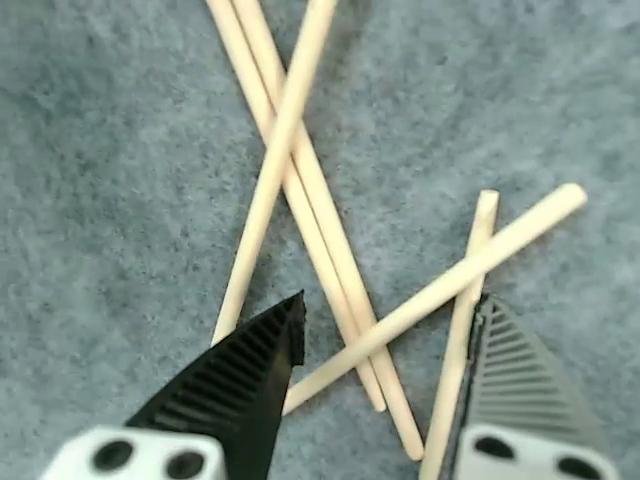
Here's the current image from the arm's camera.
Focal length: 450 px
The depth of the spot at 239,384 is 9.5 centimetres.
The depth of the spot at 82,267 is 14.7 centimetres.
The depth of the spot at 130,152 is 12.8 centimetres.
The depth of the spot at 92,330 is 15.5 centimetres.
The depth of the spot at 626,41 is 9.0 centimetres.
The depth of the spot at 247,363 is 10.1 centimetres.
